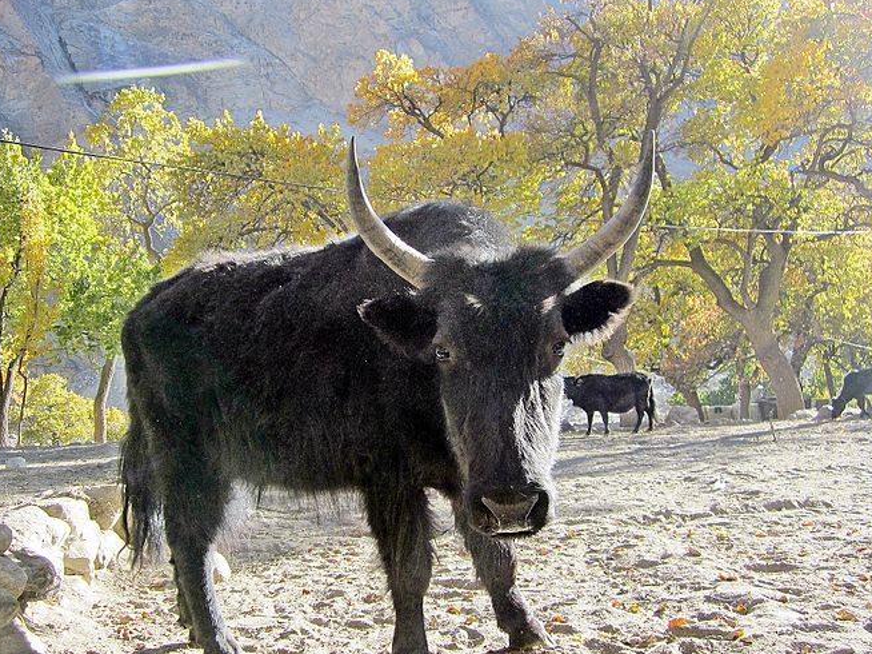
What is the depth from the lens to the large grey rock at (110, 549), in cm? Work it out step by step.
Edge pixels: (111, 530), (102, 569)
Physical size parallel to the image plane ~ 29.9 cm
Size in pixels = sqrt((111 - 102)**2 + (569 - 530)**2) = 40 px
Focal length ~ 750 px
Depth = focal length * physical size / size in pixels = 750 * 29.9 / 40 = 560.6 cm
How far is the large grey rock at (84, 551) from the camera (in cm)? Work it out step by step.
Edge pixels: (89, 520), (78, 576)
Physical size parallel to the image plane ~ 37.5 cm
Size in pixels = sqrt((89 - 78)**2 + (576 - 520)**2) = 57 px
Depth = focal length * physical size / size in pixels = 750 * 37.5 / 57 = 493.4 cm
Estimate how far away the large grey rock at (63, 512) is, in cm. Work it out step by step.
Edge pixels: (41, 501), (82, 528)
Physical size parallel to the image plane ~ 34.1 cm
Size in pixels = sqrt((82 - 41)**2 + (528 - 501)**2) = 49 px
Depth = focal length * physical size / size in pixels = 750 * 34.1 / 49 = 521.9 cm
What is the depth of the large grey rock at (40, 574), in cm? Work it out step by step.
Edge pixels: (28, 548), (28, 601)
Physical size parallel to the image plane ~ 28.3 cm
Size in pixels = 601 - 548 = 53 px
Depth = focal length * physical size / size in pixels = 750 * 28.3 / 53 = 400.5 cm
